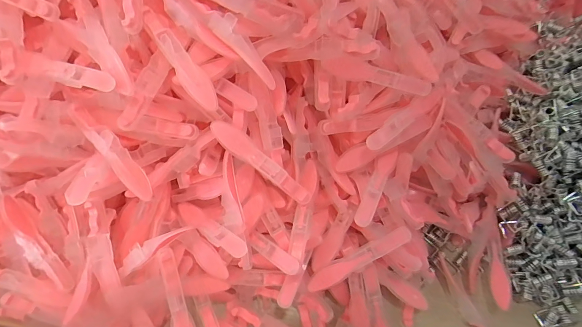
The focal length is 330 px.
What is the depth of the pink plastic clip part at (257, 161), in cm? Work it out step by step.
Edge pixels: (210, 123), (309, 198)
Physical size across the view: about 8.0 cm
Apparent size = sqrt((309 - 210)^2 + (198 - 123)^2) = 124 px
Depth = focal length * physical size / apparent size = 330 * 8.0 / 124 = 21.3 cm
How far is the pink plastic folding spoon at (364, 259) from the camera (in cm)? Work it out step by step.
Edge pixels: (307, 288), (409, 229)
Physical size across the view: about 8.2 cm
Apparent size = sqrt((409 - 307)^2 + (288 - 229)^2) = 118 px
Depth = focal length * physical size / apparent size = 330 * 8.2 / 118 = 22.9 cm
